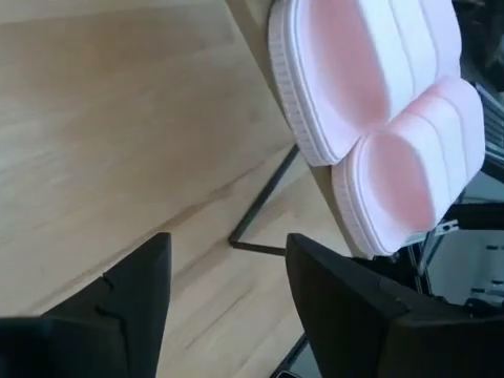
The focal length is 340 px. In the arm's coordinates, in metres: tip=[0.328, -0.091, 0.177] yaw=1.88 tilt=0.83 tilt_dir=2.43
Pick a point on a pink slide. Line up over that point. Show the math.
Pink slide: pixel (382, 108)
Where the gripper would land: (44, 228)
Error right in the image: about 0.123 m
Error up in the image: about 0.071 m
Image right, in the arm's axes = (cos(yaw), sin(yaw)) = (cos(1.88), sin(1.88)) = (-0.304, 0.953)
Image up, in the arm's axes = (-sin(yaw), cos(yaw)) = (-0.953, -0.304)
Move = error right * image right + error up * image up = 0.123 * (-0.304, 0.953) + 0.071 * (-0.953, -0.304) = (-0.105, 0.096) m
New position = tip + move = (0.328, -0.091) + (-0.105, 0.096) = (0.223, 0.005) m
Length of the move = sqrt((-0.105)^2 + 0.096^2) = 0.142 m
Lined up already (within 0.02 m)? 0.142 >= 0.02, so no
